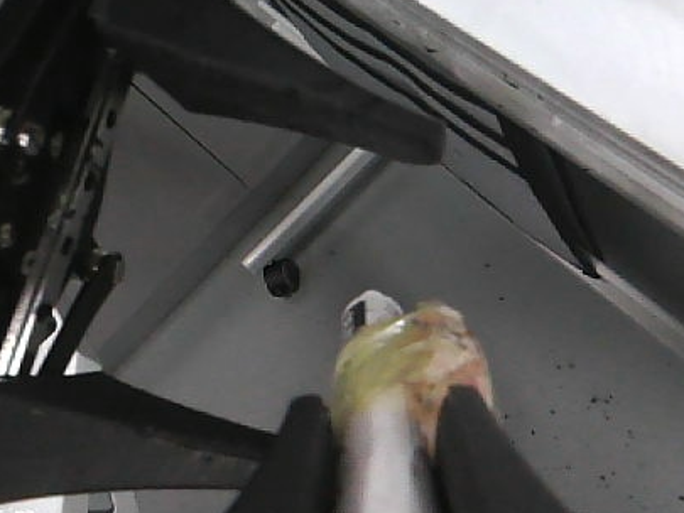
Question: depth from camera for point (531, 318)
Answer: 122.8 cm

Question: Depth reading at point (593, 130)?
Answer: 28.9 cm

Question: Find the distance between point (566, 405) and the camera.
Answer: 114.8 cm

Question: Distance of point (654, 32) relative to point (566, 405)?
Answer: 95.7 cm

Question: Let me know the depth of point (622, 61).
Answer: 27.2 cm

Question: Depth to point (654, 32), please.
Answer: 25.8 cm

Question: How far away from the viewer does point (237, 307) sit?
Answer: 148.4 cm

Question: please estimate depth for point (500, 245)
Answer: 130.3 cm

